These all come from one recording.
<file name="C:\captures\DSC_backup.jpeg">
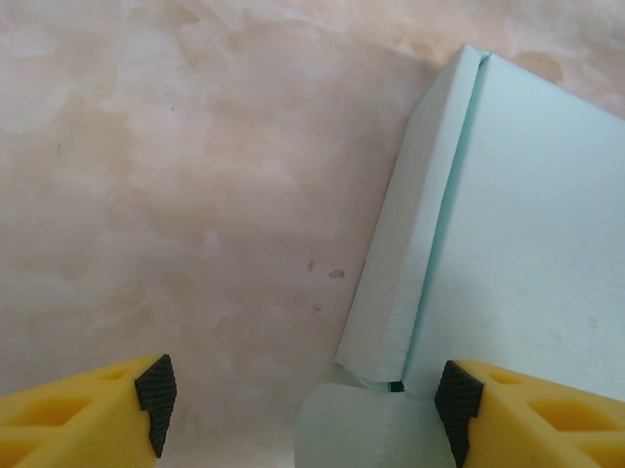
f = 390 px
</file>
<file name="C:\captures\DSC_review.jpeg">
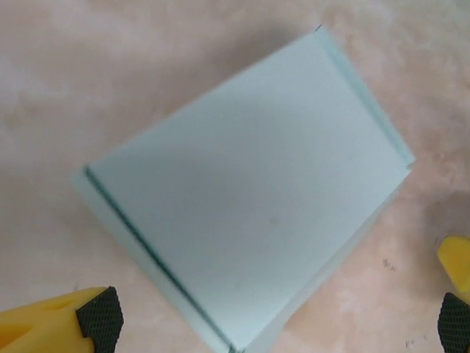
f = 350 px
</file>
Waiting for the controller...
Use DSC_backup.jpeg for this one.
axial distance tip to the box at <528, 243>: 0.03 m
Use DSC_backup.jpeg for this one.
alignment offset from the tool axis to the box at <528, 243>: right: 0.06 m / up: 0.02 m
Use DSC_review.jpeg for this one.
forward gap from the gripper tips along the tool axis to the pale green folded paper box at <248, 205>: 0.07 m
